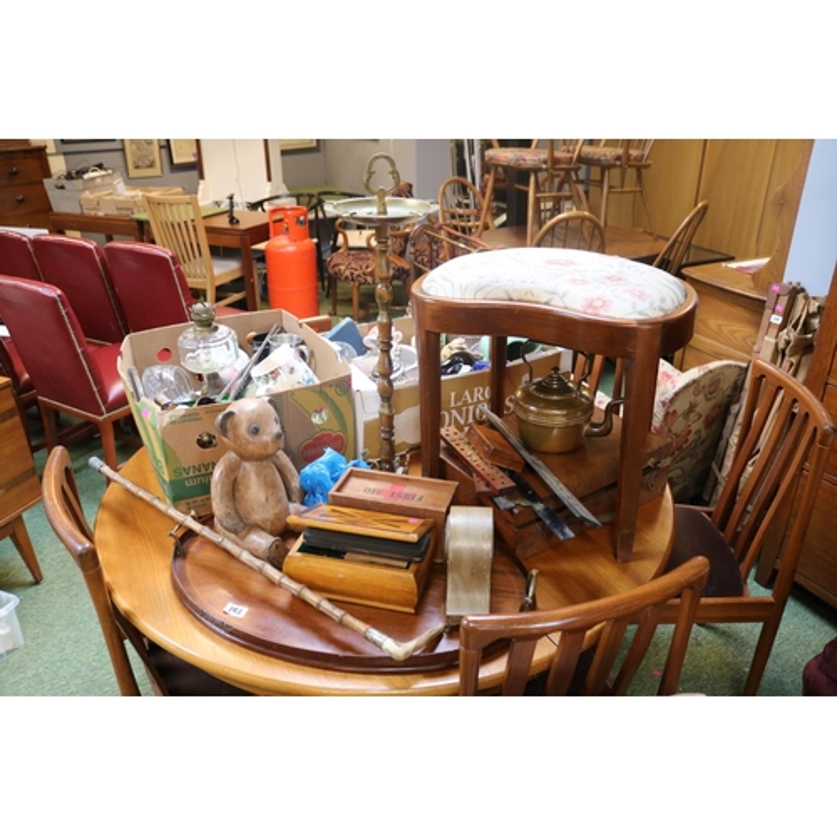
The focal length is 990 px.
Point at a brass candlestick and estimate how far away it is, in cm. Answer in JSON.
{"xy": [382, 225], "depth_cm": 189.8}
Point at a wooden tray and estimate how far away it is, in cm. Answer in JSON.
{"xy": [313, 630], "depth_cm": 172.5}
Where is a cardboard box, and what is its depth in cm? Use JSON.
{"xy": [196, 429], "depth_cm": 194.5}
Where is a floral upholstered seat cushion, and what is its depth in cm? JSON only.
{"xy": [561, 282], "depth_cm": 179.1}
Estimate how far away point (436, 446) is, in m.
2.03
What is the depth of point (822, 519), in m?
2.73
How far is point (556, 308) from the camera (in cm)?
176.6
